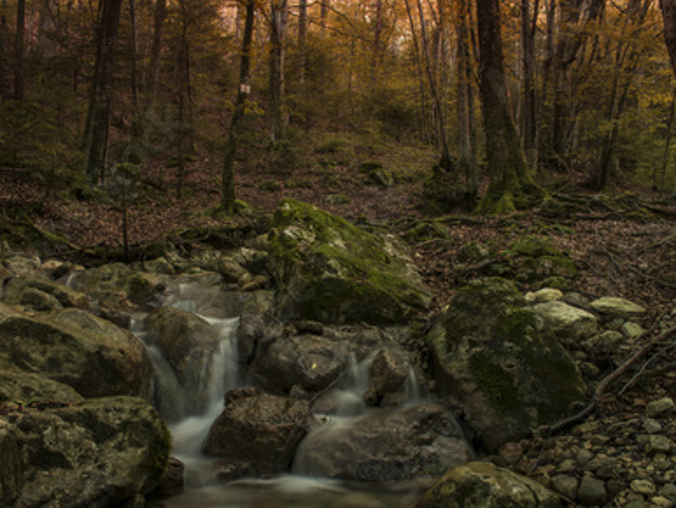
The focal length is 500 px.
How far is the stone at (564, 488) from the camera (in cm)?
450.0
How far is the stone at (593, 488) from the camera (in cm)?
431.2
